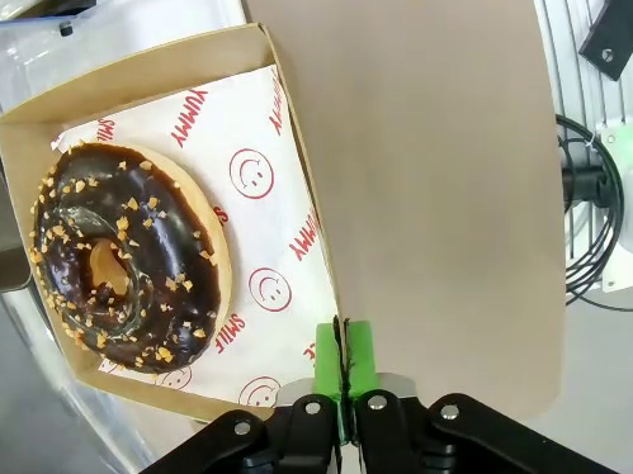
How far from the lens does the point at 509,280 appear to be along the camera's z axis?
0.434 m

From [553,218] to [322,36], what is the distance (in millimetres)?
272

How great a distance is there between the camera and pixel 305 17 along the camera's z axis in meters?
0.355

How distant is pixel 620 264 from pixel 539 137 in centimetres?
29.4

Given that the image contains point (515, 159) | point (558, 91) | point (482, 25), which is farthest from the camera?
point (558, 91)

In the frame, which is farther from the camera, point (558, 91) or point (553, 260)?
point (558, 91)

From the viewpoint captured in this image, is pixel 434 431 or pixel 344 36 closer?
pixel 434 431

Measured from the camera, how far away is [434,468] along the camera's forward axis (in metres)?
0.098

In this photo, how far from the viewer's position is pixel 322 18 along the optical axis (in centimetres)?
35.4

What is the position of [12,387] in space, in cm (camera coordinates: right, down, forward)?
(-160.7, 81.7, 198.3)

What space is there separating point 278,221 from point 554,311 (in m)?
0.399

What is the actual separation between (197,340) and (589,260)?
531 mm

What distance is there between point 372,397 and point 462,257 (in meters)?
0.343

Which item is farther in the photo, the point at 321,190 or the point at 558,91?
the point at 558,91

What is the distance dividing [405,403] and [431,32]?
0.327m

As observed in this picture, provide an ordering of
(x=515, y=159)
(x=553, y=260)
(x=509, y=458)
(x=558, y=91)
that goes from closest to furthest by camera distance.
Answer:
(x=509, y=458) → (x=515, y=159) → (x=553, y=260) → (x=558, y=91)

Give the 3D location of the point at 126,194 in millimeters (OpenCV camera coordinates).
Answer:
(-64, -14, 146)

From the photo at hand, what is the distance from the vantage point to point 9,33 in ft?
1.182

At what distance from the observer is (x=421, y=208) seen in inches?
16.28

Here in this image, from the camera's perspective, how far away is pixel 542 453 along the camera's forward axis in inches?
3.25

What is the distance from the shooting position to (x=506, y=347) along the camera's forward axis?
0.466 meters

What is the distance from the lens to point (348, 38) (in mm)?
359

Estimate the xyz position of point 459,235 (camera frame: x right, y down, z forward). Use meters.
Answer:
(0.135, -0.001, 0.420)
